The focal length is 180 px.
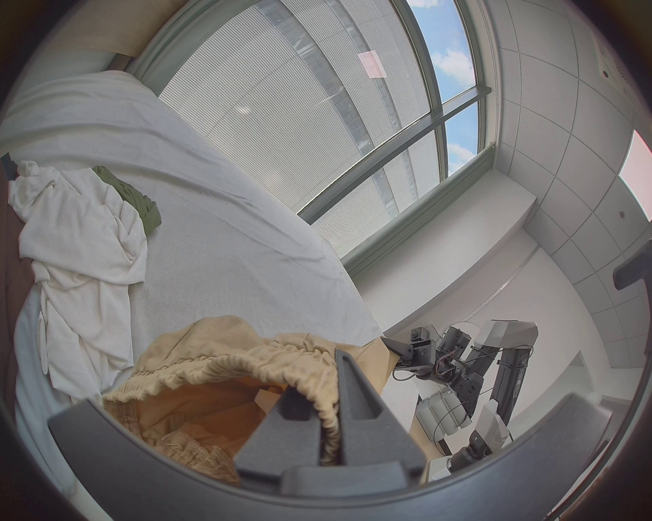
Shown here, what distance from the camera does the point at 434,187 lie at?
1.82 metres

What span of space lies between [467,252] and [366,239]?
46.83 inches

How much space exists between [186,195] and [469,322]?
2974 millimetres

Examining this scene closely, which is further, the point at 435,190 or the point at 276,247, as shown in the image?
the point at 435,190

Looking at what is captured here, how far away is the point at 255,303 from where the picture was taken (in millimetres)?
356

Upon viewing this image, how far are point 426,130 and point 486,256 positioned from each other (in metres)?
1.53

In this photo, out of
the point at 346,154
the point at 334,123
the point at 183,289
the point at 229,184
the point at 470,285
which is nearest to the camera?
the point at 183,289

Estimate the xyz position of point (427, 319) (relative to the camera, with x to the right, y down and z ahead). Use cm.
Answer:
(139.5, 80.9, 214.8)

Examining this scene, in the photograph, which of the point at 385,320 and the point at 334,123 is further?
the point at 385,320

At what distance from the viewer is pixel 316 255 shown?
0.99 m

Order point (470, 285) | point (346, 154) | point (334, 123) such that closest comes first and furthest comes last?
point (334, 123) < point (346, 154) < point (470, 285)

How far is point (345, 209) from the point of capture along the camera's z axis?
155.4 cm

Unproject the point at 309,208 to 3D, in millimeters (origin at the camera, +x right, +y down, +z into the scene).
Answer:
(-135, -443, 1454)

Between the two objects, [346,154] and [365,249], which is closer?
[346,154]

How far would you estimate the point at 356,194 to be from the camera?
148.1 cm

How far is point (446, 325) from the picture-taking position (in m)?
2.02

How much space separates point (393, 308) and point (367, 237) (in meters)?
0.85

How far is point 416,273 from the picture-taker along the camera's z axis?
188.0cm

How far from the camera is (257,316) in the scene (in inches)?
13.22

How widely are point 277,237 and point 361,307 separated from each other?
2.270ft

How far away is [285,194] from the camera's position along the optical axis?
1.30 m

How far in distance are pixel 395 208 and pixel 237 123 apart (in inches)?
64.11

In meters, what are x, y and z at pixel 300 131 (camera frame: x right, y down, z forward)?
(-0.166, -0.868, 1.009)
